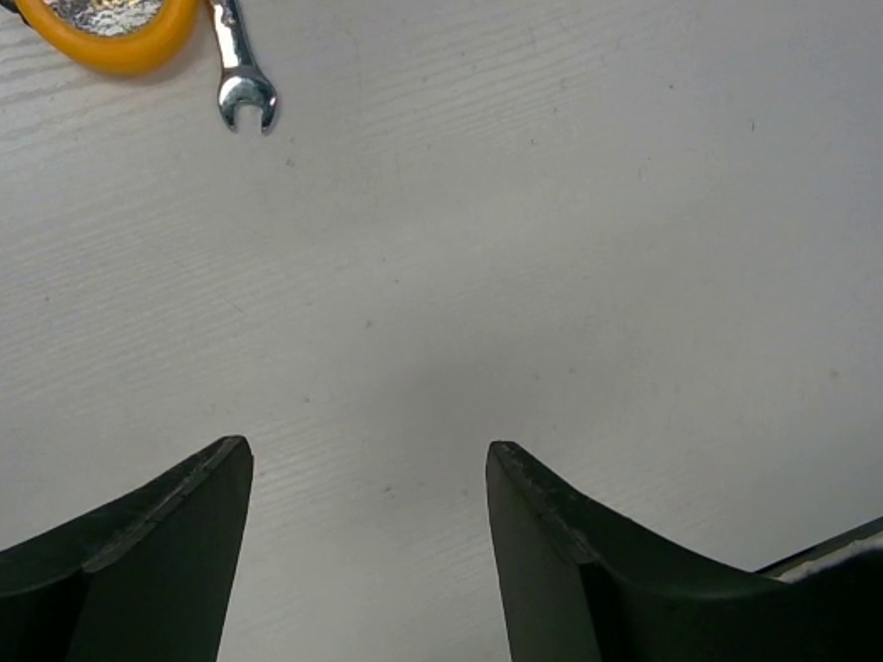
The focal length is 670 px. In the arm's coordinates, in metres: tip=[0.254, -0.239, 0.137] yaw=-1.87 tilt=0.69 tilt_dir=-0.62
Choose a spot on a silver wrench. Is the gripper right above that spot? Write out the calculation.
Silver wrench: pixel (241, 85)
Spot straight below the gripper: (303, 353)
Error right in the picture ~ -0.020 m
Error up in the picture ~ 0.096 m
Picture right, in the arm's axes = (cos(yaw), sin(yaw)) = (cos(-1.87), sin(-1.87)) = (-0.295, -0.956)
Picture up, in the arm's axes = (-sin(yaw), cos(yaw)) = (0.956, -0.295)
Move = error right * picture right + error up * picture up = -0.020 * (-0.295, -0.956) + 0.096 * (0.956, -0.295) = (0.098, -0.009) m
Target = tip + move = (0.254, -0.239) + (0.098, -0.009) = (0.352, -0.248) m
Distance to move = sqrt(0.098**2 + (-0.009)**2) = 0.098 m
Lined up (within 0.02 m)? 0.098 >= 0.02, so no
